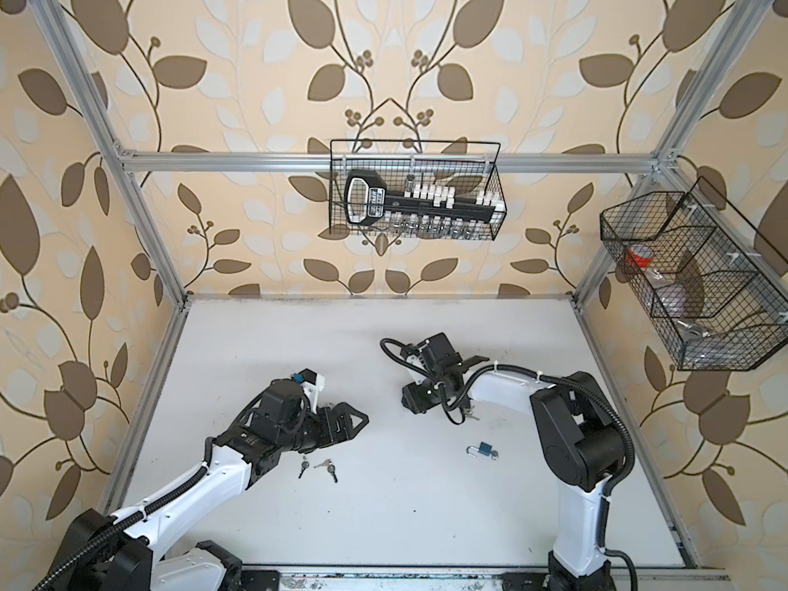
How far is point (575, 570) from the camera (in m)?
0.63
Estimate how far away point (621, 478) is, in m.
0.52
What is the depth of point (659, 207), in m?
0.95
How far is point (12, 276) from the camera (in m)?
0.69
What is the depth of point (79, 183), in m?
0.85
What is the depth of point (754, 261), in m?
0.70
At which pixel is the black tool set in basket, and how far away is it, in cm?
(367, 199), 86.0 cm
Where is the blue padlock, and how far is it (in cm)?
(482, 450), 92.7 cm
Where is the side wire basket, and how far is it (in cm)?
(720, 299), 74.3 cm
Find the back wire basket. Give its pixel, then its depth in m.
(411, 190), 0.834 m
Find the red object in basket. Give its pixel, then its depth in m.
(640, 255), 0.900 m
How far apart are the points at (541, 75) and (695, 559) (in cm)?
99.7
